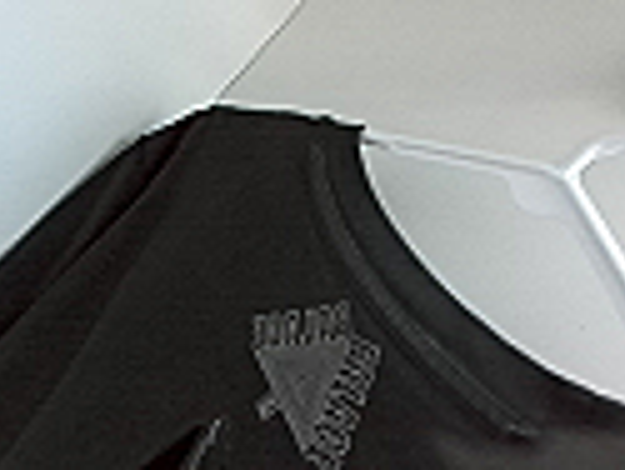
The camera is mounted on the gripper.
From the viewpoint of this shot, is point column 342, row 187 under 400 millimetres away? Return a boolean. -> true
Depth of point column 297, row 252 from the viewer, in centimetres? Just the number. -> 25.5
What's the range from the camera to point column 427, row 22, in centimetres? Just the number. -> 34.5
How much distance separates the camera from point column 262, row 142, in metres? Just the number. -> 0.296
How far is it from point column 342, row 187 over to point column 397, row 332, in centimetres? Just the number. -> 8.6
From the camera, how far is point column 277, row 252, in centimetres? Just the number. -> 26.0
